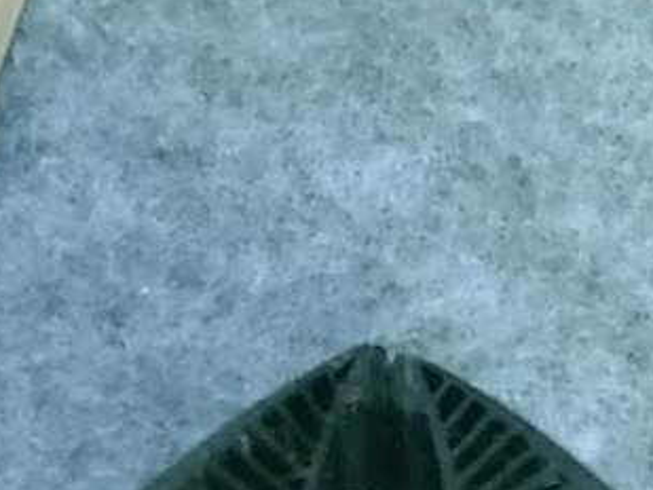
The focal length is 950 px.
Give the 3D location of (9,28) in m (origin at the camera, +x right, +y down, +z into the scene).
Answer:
(-0.048, -0.034, 0.153)

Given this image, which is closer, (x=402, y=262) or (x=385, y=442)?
(x=385, y=442)

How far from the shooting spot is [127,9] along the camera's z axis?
157 millimetres

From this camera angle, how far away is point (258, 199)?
0.151 meters

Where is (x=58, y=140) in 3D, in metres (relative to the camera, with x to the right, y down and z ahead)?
(-0.041, -0.016, 0.153)

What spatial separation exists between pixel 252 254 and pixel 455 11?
0.053 m

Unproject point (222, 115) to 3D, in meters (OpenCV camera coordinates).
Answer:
(-0.016, -0.021, 0.154)

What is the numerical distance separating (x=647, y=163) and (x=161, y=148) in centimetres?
7.8

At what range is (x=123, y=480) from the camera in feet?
0.467

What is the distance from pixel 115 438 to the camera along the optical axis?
143 mm

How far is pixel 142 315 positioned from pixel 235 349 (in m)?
0.015

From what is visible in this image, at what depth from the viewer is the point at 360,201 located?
15.1cm

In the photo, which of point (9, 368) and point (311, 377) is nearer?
point (311, 377)

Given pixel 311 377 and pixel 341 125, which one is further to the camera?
pixel 341 125

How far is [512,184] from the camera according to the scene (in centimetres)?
15.1

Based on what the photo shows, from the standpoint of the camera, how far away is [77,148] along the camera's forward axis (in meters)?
0.153

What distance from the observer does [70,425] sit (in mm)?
144

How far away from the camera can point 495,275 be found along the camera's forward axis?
0.148 meters

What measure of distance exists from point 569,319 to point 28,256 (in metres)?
0.083
